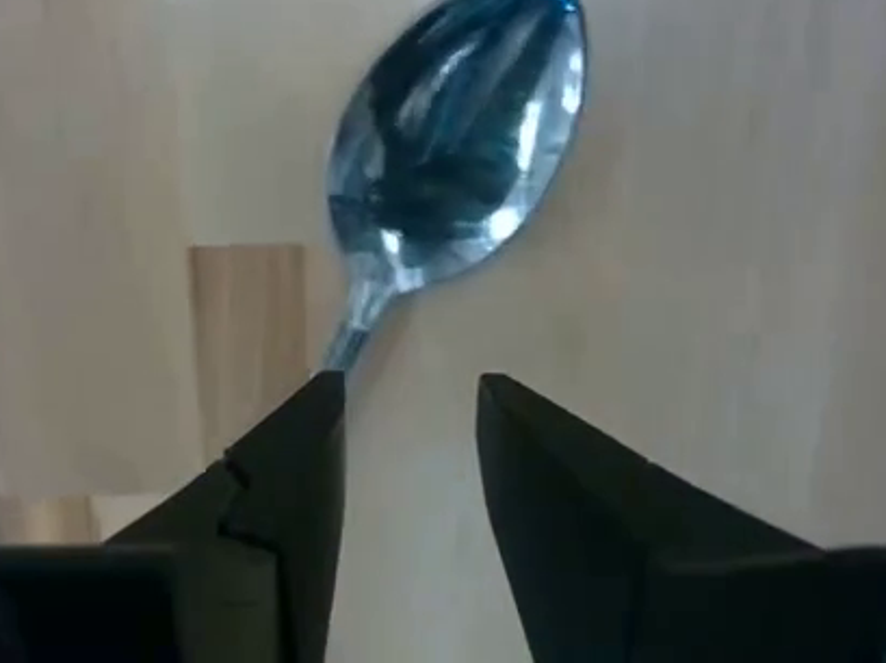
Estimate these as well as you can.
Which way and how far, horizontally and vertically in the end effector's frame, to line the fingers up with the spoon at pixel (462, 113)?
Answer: 0.3 inches to the right / 1.6 inches up
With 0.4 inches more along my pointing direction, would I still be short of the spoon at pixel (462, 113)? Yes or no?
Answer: Yes
